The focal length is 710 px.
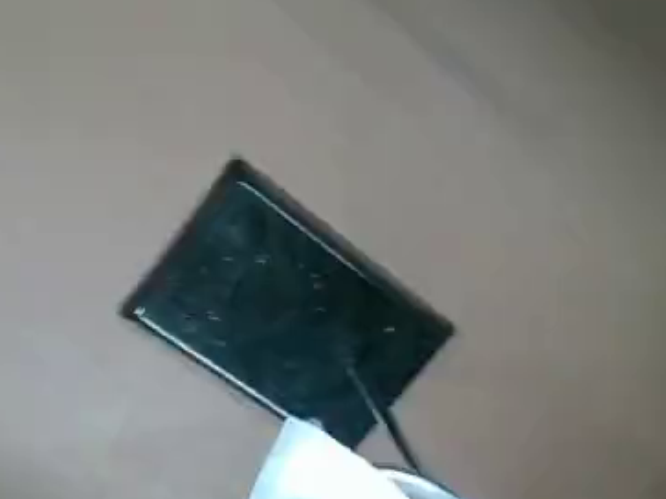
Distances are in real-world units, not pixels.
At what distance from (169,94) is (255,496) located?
353mm

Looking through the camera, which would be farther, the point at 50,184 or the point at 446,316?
the point at 446,316

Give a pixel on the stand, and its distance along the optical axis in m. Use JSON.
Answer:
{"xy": [277, 307], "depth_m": 0.497}

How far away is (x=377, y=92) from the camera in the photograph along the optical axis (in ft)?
1.632

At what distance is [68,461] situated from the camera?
50.0cm

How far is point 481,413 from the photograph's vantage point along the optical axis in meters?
0.565

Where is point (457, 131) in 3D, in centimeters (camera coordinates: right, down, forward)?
(8.6, -8.1, 51.5)

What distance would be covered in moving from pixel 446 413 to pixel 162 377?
0.224m

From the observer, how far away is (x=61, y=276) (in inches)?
18.71

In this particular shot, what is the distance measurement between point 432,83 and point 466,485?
1.043ft

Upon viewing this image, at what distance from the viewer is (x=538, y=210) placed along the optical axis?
0.540 meters

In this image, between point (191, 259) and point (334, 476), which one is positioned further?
point (191, 259)

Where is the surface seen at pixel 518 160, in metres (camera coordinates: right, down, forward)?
(0.132, -0.063, 0.529)

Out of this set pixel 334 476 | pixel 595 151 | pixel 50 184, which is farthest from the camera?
pixel 595 151

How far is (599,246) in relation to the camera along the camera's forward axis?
1.827ft

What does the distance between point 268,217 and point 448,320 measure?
0.532ft

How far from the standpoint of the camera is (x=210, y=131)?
47.8 centimetres

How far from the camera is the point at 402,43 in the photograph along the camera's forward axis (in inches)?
19.47
